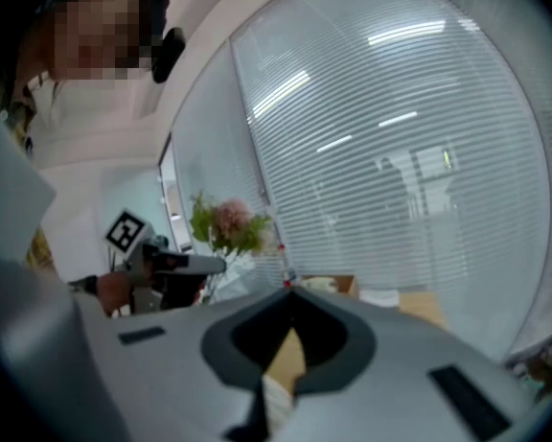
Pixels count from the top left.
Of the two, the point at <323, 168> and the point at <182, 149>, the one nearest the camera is the point at <323, 168>.
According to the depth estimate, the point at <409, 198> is 12.2 in from the camera.
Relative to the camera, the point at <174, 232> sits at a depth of 73.7 in.
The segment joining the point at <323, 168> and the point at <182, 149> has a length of 49.9 in.
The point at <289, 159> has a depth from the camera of 20.9 in.
